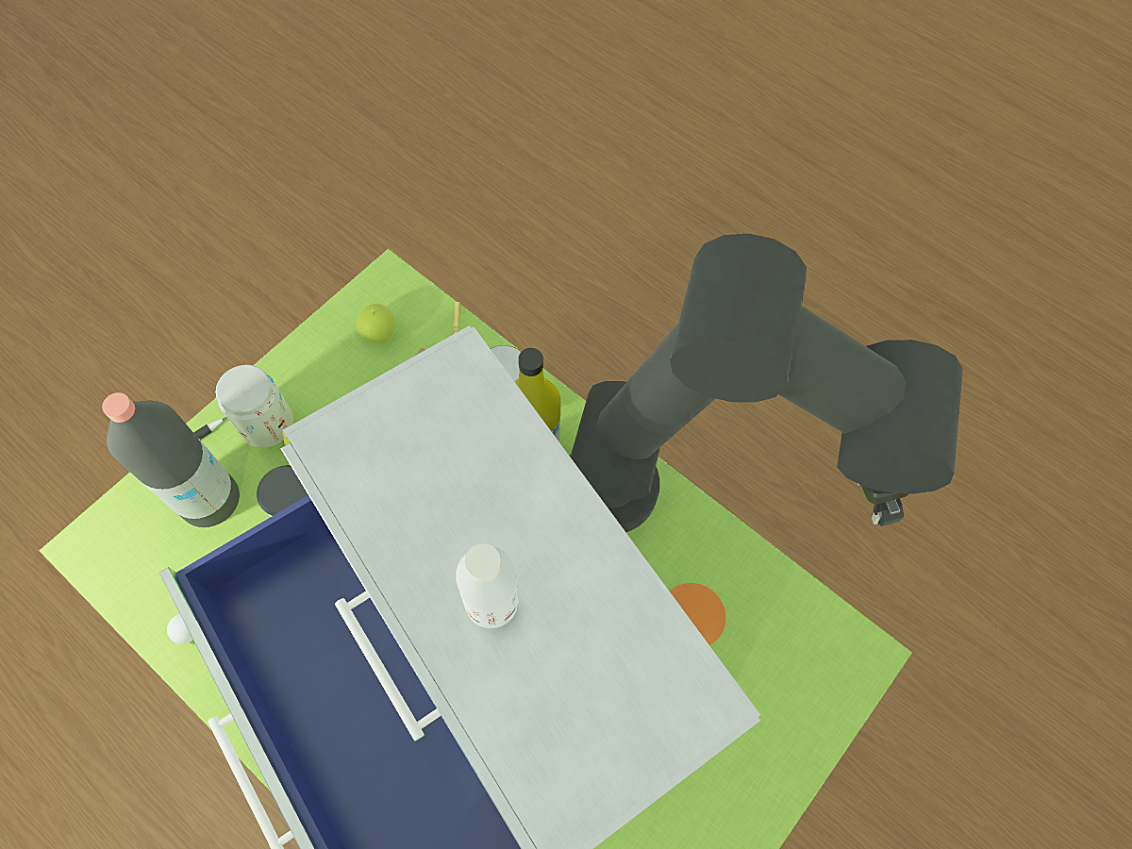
Operator: Find the depth of the spot at pixel (x=529, y=700). No need to be exact. Tell me briefly.
Robot: About 0.85 meters from the camera.
Operator: Judging by depth only, is the spot at pixel (x=629, y=521) nearer to the viewer than the spot at pixel (x=657, y=13)? Reply YES or NO.
Robot: YES.
Operator: In this picture, how far from the camera is the jar located at (x=254, y=406)? No need to be exact. Answer in a sentence.
Robot: The depth is 1.23 meters.
Operator: What distance is the bottle located at (x=170, y=459) from the camera at? No need to be exact. Tell me briefly.
Robot: Estimated at 1.09 meters.
Operator: Less than 2 meters between the lens and the spot at pixel (x=421, y=457)? Reply YES or NO.
Robot: YES.
Operator: distance between the bottle located at (x=170, y=459) and the jar located at (x=254, y=406)? No need to be exact. Tell me briefly.
Robot: About 0.16 meters, straight-line.
Operator: depth of the spot at pixel (x=280, y=822)
No need to be exact. Answer in a sentence.
Robot: I'd estimate 1.92 meters.
Operator: How far does the spot at pixel (x=172, y=631) lie from the point of view of this shot? No need to be exact. Tell me briefly.
Robot: 1.18 meters, roughly.
